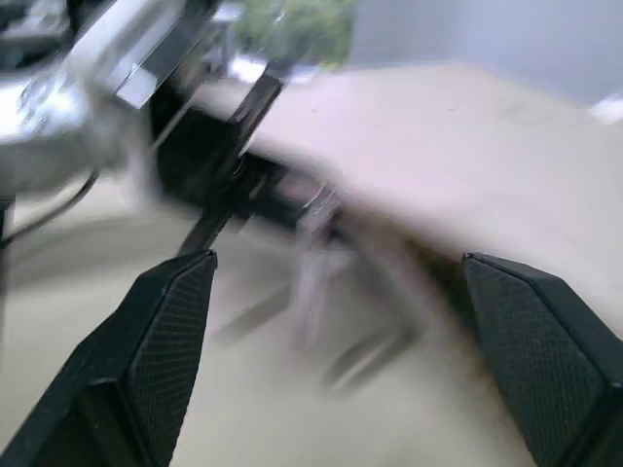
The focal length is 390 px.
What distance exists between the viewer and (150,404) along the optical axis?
2.46 inches

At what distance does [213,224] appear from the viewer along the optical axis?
0.184m

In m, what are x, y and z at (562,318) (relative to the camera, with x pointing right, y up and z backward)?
(0.044, -0.015, -0.065)

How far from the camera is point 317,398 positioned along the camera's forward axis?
0.183 metres

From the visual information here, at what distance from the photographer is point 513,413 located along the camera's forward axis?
0.251 ft

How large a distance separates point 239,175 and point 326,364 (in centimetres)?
10.5

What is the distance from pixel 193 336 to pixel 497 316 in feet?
0.220

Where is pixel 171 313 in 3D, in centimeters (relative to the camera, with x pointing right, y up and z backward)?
(-2.5, -1.5, -7.1)

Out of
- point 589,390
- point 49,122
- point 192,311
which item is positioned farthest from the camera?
point 49,122

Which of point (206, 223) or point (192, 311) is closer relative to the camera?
point (192, 311)

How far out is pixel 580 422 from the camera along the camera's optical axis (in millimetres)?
60

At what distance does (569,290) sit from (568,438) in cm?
2.5

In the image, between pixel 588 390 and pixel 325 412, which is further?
pixel 325 412

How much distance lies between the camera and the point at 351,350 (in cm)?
20.3

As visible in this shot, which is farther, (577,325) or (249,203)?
(249,203)

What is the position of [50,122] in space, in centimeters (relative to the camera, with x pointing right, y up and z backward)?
(-11.1, 4.8, -16.4)

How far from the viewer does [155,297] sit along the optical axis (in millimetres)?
70

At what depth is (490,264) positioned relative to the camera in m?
0.091

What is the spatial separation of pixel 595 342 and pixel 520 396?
0.82 inches

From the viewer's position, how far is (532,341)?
71 millimetres

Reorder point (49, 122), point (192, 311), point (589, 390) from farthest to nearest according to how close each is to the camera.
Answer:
1. point (49, 122)
2. point (192, 311)
3. point (589, 390)

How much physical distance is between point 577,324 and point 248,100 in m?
0.149
